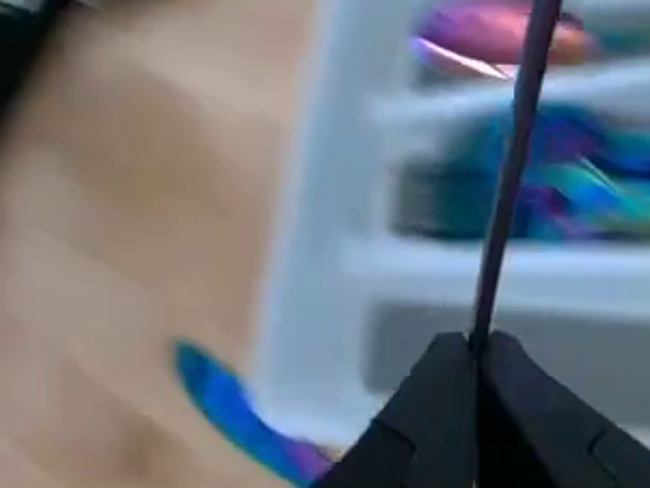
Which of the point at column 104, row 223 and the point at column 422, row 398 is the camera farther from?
The point at column 104, row 223
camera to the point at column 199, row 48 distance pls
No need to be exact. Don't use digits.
Three hundred sixty-two millimetres
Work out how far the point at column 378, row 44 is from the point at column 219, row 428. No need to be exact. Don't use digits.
One hundred seventy millimetres
